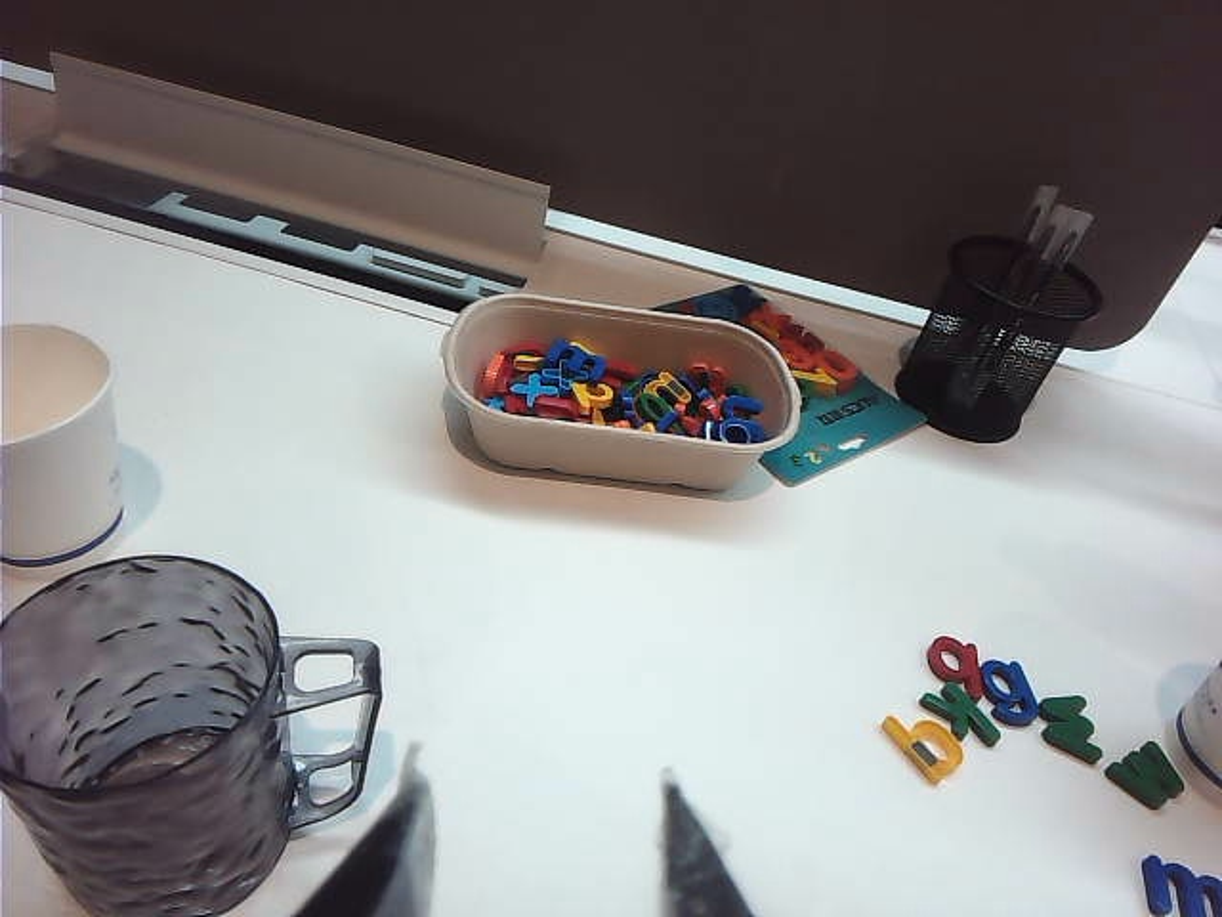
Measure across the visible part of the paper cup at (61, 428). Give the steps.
Real size: about 9.4 cm
Opposite edges: (61, 327), (61, 560)
Apparent size = 560 - 327 = 233 px
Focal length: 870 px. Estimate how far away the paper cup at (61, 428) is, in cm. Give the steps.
Depth = focal length * real size / apparent size = 870 * 9.4 / 233 = 35.1 cm
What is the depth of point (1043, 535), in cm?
49.5
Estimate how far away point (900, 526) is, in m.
0.479
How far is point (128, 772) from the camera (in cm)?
30.5
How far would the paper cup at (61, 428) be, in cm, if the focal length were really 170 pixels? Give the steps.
Depth = focal length * real size / apparent size = 170 * 9.4 / 233 = 6.9 cm
